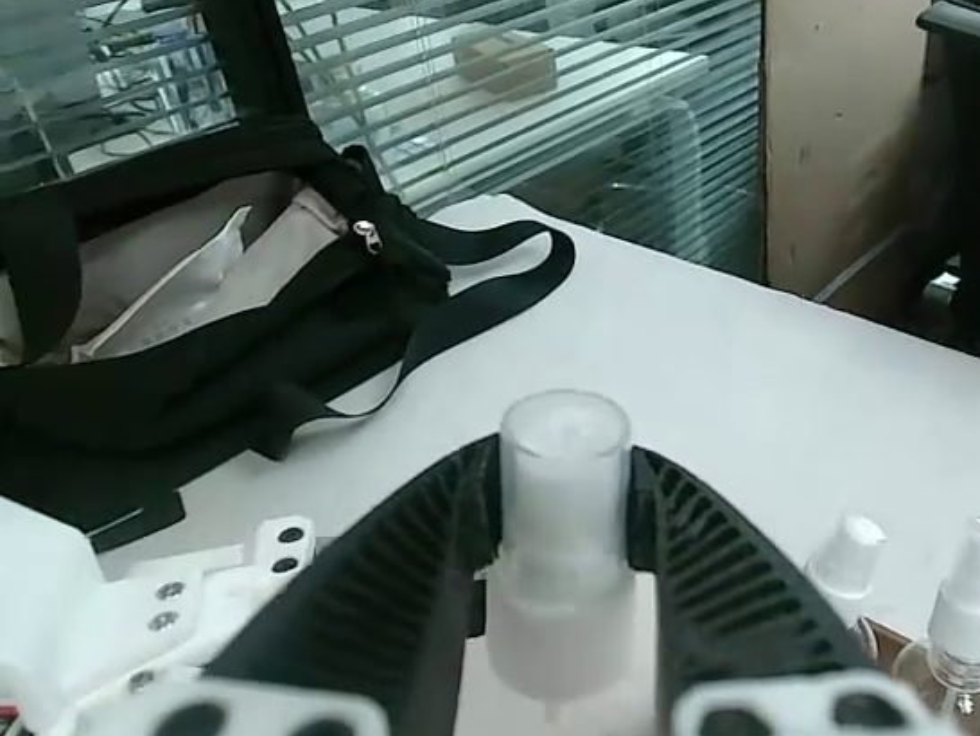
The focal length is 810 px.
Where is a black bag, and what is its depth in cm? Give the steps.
Location: (101, 435)
Edge pixels: (156, 149), (316, 417)
Apparent size = sqrt((316 - 156)^2 + (417 - 149)^2) = 312 px
True size ≈ 19.5 cm
Distance = focal length * true size / apparent size = 810 * 19.5 / 312 = 50.6 cm
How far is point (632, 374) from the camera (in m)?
0.589
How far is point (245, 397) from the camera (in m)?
0.542
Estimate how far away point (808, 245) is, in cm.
132.1
